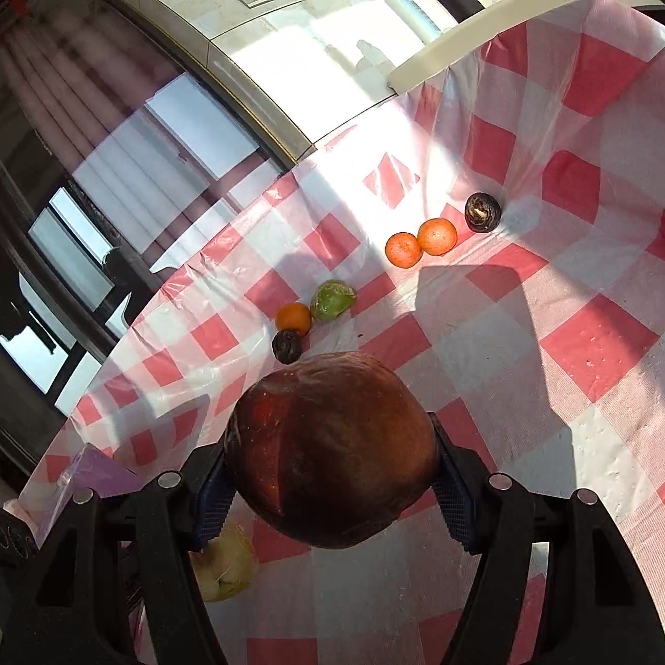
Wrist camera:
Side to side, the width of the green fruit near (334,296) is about 5.2 centimetres.
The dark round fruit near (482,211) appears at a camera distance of 25.8 centimetres.
